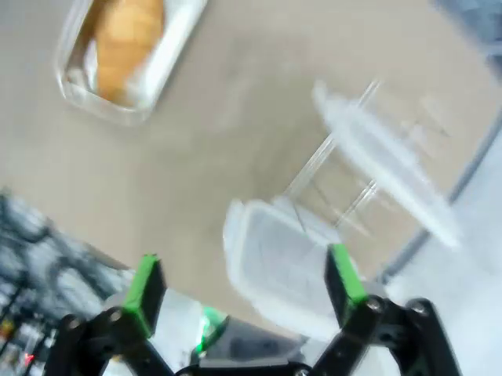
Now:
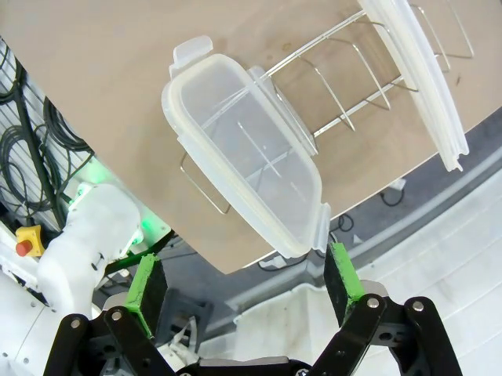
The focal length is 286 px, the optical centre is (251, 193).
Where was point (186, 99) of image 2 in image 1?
[242, 274]
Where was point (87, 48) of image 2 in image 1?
[118, 209]
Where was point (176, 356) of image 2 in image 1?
out of view
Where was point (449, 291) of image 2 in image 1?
[488, 263]
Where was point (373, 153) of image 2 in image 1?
[384, 219]
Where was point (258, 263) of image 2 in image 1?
hidden
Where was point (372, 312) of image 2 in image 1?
on the gripper
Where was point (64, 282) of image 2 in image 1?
out of view
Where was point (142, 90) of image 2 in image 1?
[182, 232]
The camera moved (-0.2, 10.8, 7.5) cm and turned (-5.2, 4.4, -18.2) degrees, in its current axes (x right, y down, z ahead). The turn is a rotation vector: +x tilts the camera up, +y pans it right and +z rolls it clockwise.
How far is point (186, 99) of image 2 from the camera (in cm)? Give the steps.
Same point in image 1: (242, 274)
Lens distortion: too large to triangulate
Estimated depth ≈ 18.8 cm
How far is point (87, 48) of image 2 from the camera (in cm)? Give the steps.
Same point in image 1: (118, 209)
Lens distortion: too large to triangulate
Estimated depth ≈ 28.6 cm
